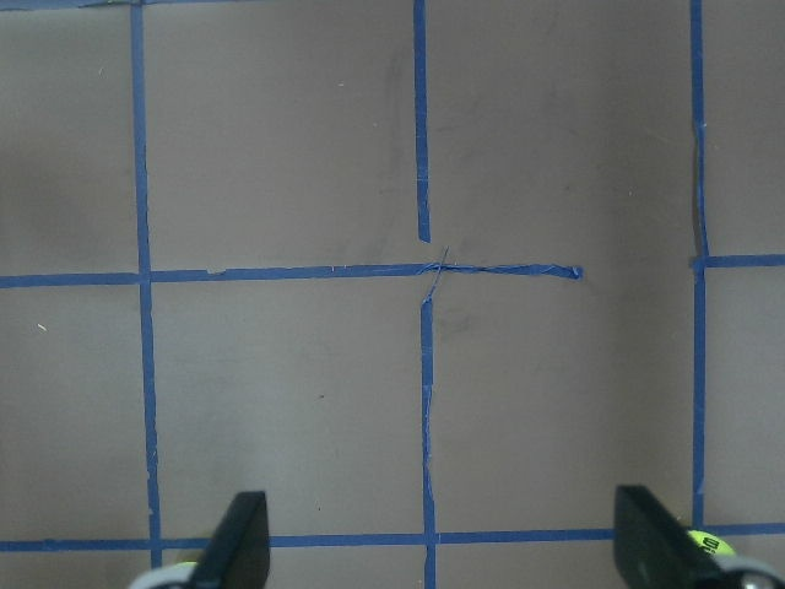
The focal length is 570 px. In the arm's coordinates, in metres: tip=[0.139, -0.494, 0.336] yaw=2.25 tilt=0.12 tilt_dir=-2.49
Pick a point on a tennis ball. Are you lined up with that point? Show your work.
Tennis ball: at (720, 549)
Spot straight below the gripper: (411, 370)
Error right in the image ≈ 0.258 m
Error up in the image ≈ -0.156 m
Image right, in the arm's axes = (cos(yaw), sin(yaw)) = (cos(2.25), sin(2.25)) = (-0.628, 0.778)
Image up, in the arm's axes = (-sin(yaw), cos(yaw)) = (-0.778, -0.628)
Move = error right · image right + error up · image up = 0.258 · (-0.628, 0.778) + (-0.156) · (-0.778, -0.628) = (-0.041, 0.299) m
New position = tip + move = (0.139, -0.494) + (-0.041, 0.299) = (0.098, -0.195) m
Distance to move = √((-0.041)² + 0.299²) = 0.302 m
Lined up (within 0.02 m)? 0.302 ≥ 0.02, so no
